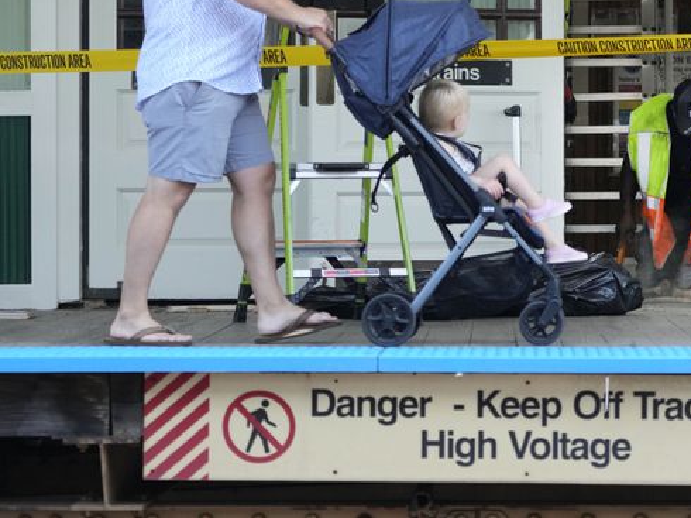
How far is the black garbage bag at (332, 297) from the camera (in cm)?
1095.3
